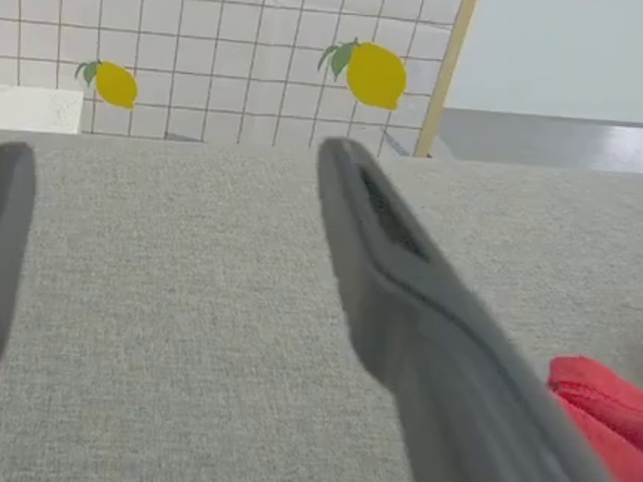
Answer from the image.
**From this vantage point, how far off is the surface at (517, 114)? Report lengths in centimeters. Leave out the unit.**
126.7

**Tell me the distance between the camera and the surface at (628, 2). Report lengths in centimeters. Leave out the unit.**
117.7

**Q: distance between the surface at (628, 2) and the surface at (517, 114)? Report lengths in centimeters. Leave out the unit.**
23.1

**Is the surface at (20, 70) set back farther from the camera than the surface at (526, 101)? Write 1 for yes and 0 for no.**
0

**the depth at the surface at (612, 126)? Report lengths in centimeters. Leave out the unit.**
132.2

